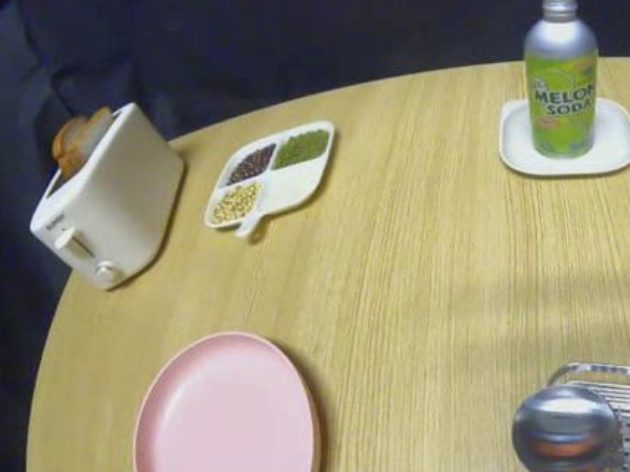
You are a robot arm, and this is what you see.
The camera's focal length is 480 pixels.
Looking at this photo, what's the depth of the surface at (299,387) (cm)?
~36.2 cm
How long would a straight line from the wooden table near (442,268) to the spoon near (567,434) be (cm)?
~26.5 cm
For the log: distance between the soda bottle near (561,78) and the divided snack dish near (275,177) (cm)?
~33.6 cm
